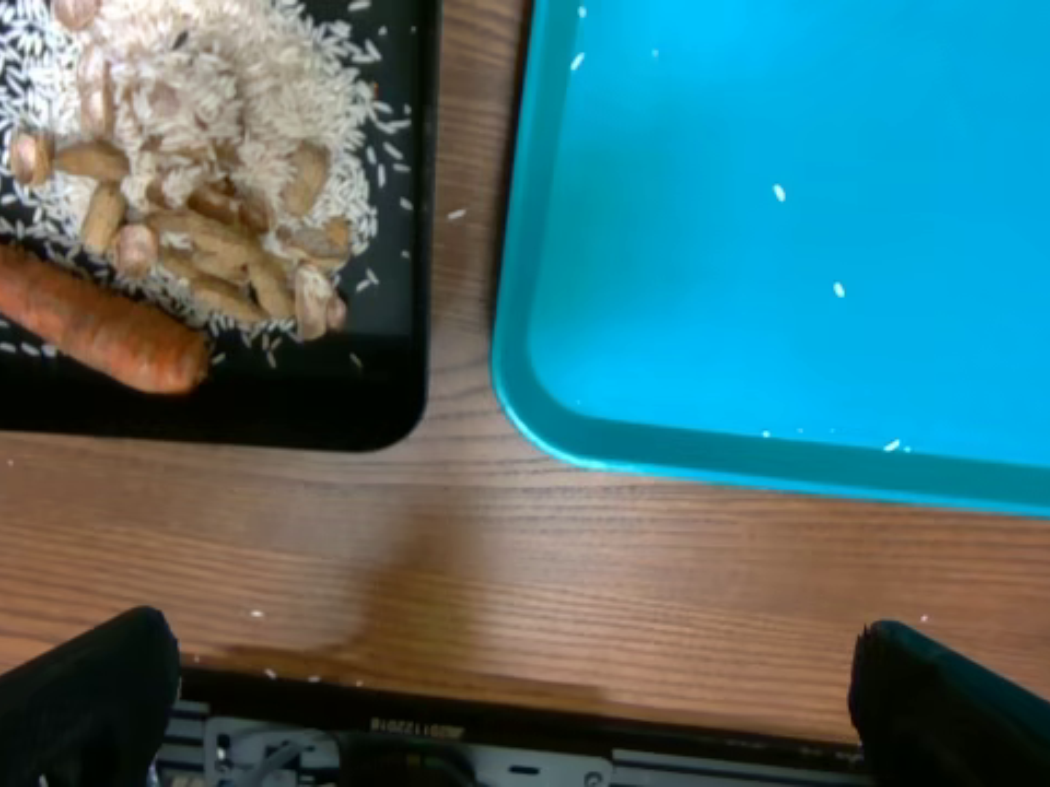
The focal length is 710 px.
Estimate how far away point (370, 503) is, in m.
0.307
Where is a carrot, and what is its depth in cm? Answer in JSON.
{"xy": [112, 331], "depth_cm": 23.7}
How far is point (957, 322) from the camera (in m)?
0.268
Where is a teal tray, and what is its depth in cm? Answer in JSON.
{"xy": [856, 276], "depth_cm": 25.9}
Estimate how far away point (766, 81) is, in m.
0.228
